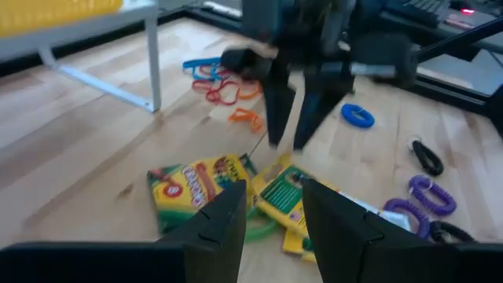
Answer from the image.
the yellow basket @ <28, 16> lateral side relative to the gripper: left
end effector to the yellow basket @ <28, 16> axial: 3.9 inches
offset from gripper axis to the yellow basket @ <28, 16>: 6.6 inches left and 3.1 inches up
